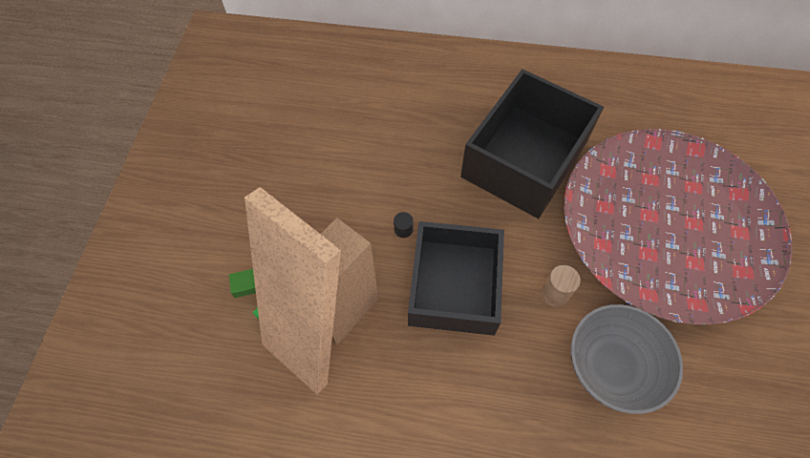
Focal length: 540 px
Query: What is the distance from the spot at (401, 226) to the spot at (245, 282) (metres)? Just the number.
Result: 0.192
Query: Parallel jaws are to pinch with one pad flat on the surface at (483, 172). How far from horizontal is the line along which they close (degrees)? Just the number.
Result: 0
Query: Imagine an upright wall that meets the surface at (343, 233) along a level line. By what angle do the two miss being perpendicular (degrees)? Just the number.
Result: 0
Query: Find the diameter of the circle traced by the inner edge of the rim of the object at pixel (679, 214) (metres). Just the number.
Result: 0.263
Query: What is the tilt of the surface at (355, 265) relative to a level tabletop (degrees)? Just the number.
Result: 89
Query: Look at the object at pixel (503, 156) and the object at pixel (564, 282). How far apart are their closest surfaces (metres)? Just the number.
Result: 0.083
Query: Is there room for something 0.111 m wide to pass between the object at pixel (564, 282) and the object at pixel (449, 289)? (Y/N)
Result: N
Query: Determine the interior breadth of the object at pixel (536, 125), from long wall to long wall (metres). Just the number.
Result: 0.103
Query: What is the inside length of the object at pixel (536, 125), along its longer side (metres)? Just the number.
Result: 0.132
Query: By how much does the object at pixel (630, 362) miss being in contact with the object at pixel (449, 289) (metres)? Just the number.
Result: 0.076
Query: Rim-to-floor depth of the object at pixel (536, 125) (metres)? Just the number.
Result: 0.066
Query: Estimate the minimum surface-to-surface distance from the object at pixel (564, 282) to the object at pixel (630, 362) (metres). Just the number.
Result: 0.027
